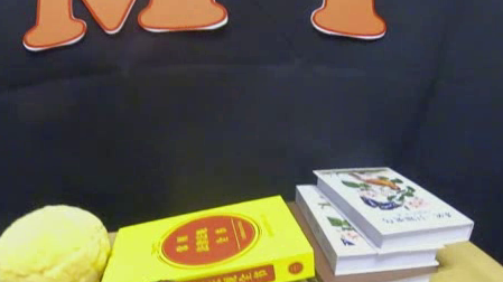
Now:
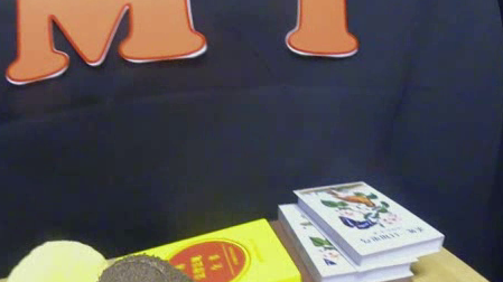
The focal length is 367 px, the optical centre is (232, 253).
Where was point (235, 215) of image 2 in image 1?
[248, 191]
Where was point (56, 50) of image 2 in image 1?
[75, 18]
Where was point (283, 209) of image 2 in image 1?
[301, 190]
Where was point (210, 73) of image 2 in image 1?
[230, 46]
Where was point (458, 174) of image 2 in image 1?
[487, 169]
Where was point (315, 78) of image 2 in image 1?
[340, 59]
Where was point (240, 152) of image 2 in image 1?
[259, 129]
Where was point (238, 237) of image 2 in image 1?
[249, 212]
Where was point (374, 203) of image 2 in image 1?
[399, 187]
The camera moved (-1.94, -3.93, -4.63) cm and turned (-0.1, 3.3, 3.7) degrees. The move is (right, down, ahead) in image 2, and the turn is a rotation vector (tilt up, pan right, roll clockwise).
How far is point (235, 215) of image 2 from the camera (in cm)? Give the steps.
Same point in image 1: (248, 191)
Lens distortion: too large to triangulate
Depth by eye ≈ 75.9 cm
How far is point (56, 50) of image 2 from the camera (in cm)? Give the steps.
Same point in image 1: (75, 18)
Lens distortion: too large to triangulate
Depth by eye ≈ 48.6 cm
